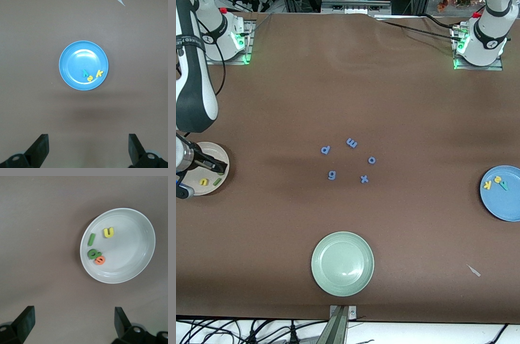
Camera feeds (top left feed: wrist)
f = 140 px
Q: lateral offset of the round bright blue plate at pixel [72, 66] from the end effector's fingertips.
3.8 in to the left
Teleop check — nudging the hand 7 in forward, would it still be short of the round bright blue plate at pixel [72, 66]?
Yes
